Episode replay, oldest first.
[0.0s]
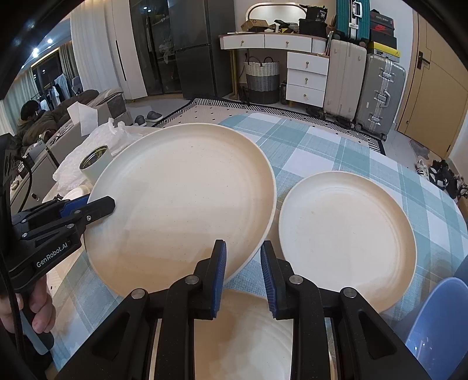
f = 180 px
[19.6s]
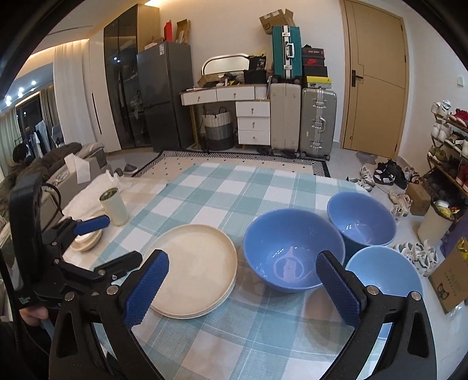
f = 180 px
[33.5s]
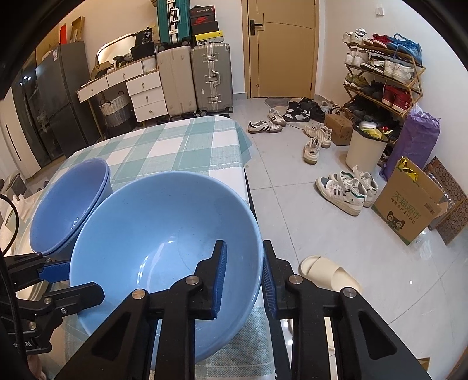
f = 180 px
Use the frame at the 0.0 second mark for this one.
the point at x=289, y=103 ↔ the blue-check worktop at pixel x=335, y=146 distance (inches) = 64.5
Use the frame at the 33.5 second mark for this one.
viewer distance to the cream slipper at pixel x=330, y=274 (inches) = 23.8
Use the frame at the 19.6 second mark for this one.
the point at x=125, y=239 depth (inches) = 17.4
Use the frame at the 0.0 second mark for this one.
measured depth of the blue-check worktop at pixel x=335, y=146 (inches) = 13.7
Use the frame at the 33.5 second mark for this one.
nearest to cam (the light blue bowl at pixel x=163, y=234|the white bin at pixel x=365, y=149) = light blue bowl
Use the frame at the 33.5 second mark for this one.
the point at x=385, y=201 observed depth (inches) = 30.4
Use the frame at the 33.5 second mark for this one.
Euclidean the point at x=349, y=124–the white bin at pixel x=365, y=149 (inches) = 18.6
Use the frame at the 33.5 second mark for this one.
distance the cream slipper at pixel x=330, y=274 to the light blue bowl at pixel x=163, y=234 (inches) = 25.6
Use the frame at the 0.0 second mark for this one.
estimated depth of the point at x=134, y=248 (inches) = 5.8
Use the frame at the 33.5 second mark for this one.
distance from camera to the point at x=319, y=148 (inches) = 43.3
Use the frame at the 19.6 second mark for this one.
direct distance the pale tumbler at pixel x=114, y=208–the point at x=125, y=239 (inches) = 7.3
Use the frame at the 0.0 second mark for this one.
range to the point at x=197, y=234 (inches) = 6.5
